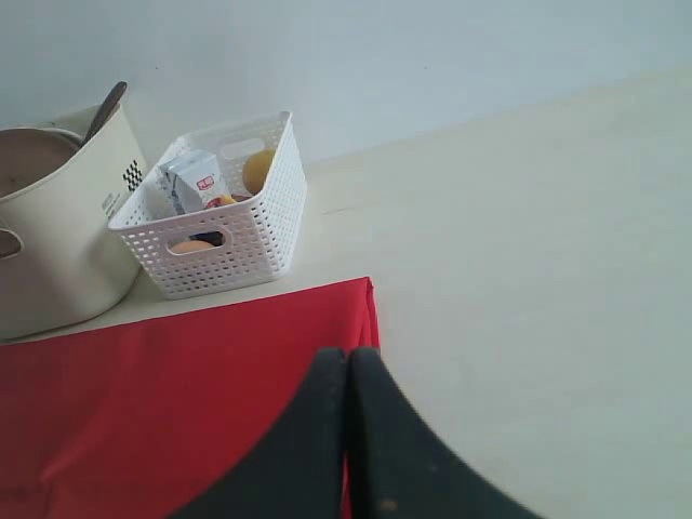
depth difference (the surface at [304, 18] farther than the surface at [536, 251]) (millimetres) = 165
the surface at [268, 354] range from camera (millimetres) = 390
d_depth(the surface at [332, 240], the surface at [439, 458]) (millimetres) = 445
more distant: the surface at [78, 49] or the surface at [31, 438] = surface at [78, 49]
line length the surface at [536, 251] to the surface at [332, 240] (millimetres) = 190
